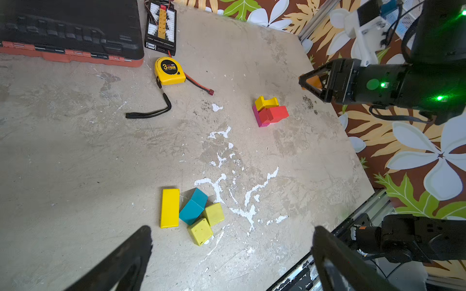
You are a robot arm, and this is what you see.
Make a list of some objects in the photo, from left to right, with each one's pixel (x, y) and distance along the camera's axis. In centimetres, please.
black tool case: [107, 32]; 28.6 cm
yellow tape measure: [169, 71]; 35.4 cm
yellow rectangular block: [170, 213]; 27.5 cm
teal block: [194, 208]; 28.8 cm
yellow cube: [200, 231]; 27.5 cm
yellow cube: [213, 213]; 29.3 cm
yellow bridge block: [260, 103]; 43.6 cm
red block: [273, 115]; 40.8 cm

